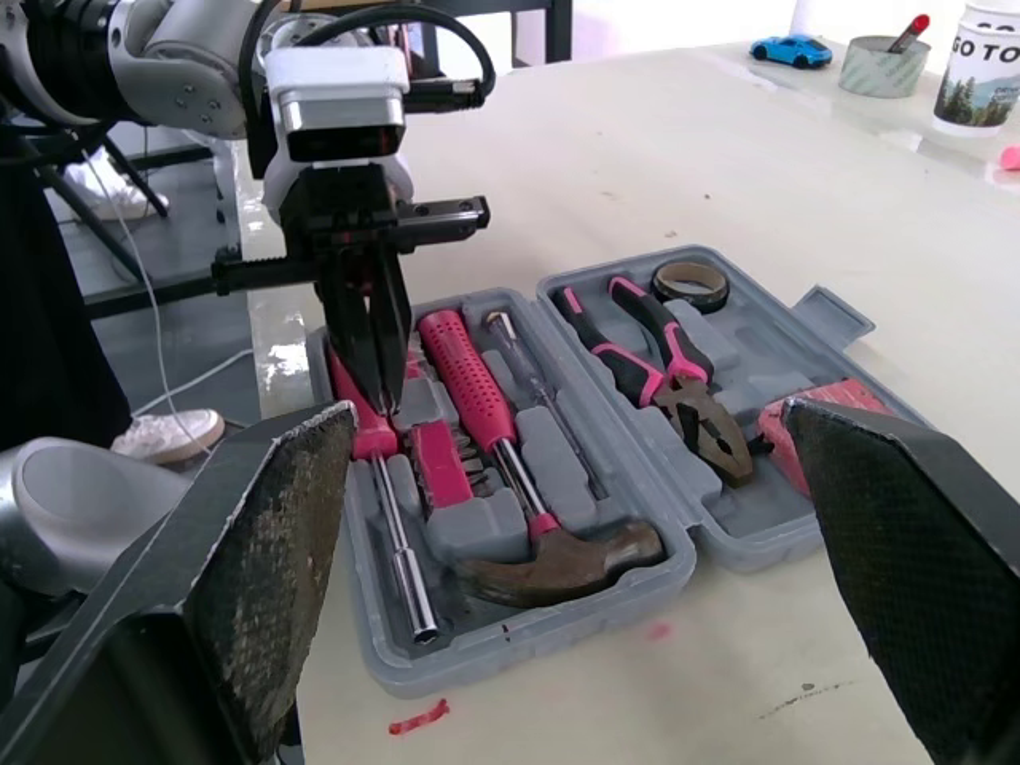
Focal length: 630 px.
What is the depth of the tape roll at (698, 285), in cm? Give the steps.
True size: about 4.2 cm
Endpoints: (656, 270), (727, 295)
Size in pixels = sqrt((727 - 656)^2 + (295 - 270)^2) = 75 px
Depth = focal length * true size / size in pixels = 630 * 4.2 / 75 = 35.3 cm
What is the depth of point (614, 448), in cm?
26.2
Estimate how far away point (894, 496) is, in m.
0.073
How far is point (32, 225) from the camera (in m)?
0.902
